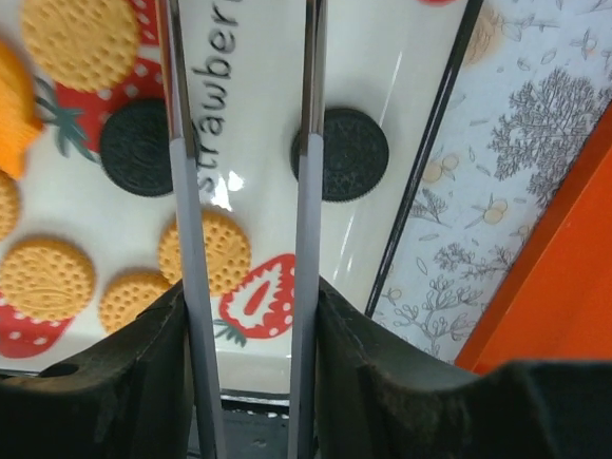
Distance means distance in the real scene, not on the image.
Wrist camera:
**Question:** How far is it from the spot at pixel (268, 138) over to the spot at pixel (576, 241)? Tell me briefly.
**Answer:** Looks like 190 millimeters.

**Question:** What distance separates the spot at pixel (341, 165) from the camera? Answer in a sentence.
**Answer:** I'd estimate 221 millimeters.

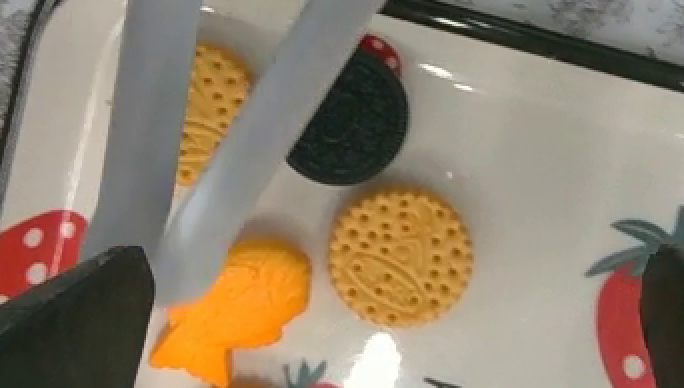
**Question:** How far is it from the spot at pixel (673, 211) over to the spot at pixel (103, 359)? Tell me briefly.
**Answer:** Looks like 220 millimeters.

**Question:** What distance separates the spot at pixel (209, 119) from the camera? Answer in a sentence.
**Answer:** I'd estimate 287 millimeters.

